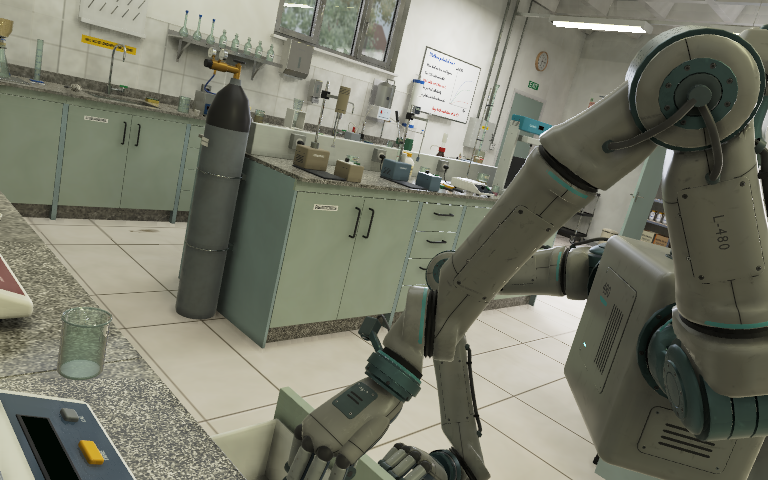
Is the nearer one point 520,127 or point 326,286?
point 326,286

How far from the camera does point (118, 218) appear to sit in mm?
4405

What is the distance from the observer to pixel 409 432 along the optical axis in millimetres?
2438

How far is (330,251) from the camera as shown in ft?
9.778

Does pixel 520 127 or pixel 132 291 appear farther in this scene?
pixel 520 127

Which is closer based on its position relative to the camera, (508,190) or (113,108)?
(508,190)

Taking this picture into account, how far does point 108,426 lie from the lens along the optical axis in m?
0.587

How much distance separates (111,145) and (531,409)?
11.332 ft

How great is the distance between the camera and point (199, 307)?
3.000m

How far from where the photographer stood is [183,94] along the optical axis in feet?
16.569

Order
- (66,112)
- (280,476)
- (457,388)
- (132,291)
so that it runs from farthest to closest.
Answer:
1. (66,112)
2. (132,291)
3. (457,388)
4. (280,476)

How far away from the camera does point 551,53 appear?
29.150 feet

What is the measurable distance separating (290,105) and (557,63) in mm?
5222

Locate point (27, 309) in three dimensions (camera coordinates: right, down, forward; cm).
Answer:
(-47.0, 9.2, 73.3)

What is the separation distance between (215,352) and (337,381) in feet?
2.009

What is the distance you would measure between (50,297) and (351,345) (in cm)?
241.1

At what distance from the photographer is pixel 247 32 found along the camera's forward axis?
17.338 feet

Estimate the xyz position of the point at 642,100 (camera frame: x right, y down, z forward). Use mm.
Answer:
(202, -109, 435)

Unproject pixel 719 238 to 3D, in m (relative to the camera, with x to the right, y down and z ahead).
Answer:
(0.280, -0.001, 0.464)

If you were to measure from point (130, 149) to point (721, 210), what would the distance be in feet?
14.575

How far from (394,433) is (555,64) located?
8.104 metres

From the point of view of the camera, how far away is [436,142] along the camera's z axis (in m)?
7.668

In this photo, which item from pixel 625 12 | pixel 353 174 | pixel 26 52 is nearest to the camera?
pixel 353 174
